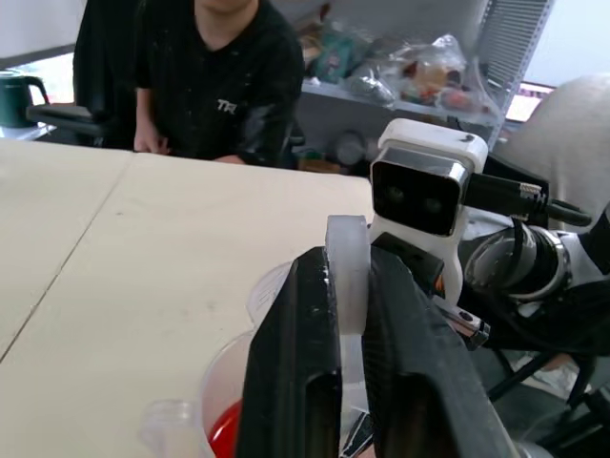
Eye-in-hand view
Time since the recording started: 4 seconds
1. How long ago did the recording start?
The recording started 4 seconds ago.
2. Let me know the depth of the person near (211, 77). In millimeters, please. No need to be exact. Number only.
850
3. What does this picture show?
It shows a dark gripper holding a whitish strip over clear cups on a pale table, with a person sitting on the far side.
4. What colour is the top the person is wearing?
The person's top is black.
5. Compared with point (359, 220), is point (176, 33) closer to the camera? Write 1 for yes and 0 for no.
0
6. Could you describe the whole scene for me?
A dark gripper holds a pale, translucent strip above a light-coloured table, with clear plastic cups just below it, one of them containing something red. On the right is a white device with a dark glossy front and a black cable plugged into it. Behind the table, a person in a dark top sits near a shelf cluttered with plastic bags and other items.
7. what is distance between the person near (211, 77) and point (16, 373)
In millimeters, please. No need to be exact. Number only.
743
